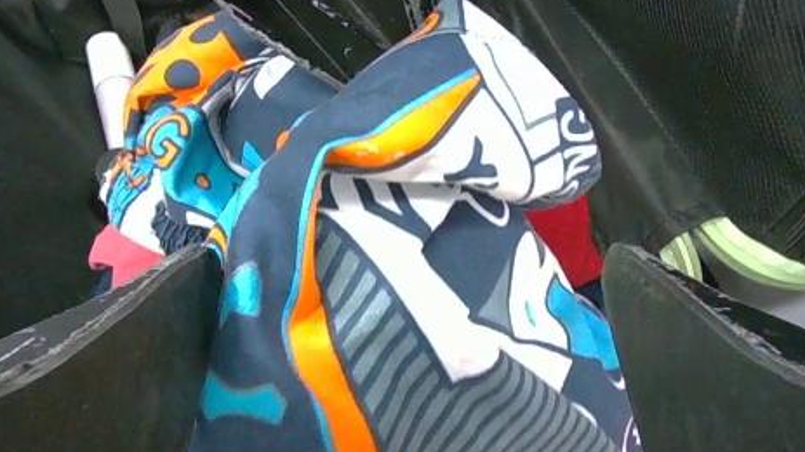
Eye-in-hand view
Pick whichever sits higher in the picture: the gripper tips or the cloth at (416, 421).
the gripper tips
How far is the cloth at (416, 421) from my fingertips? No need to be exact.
roughly 0.03 m
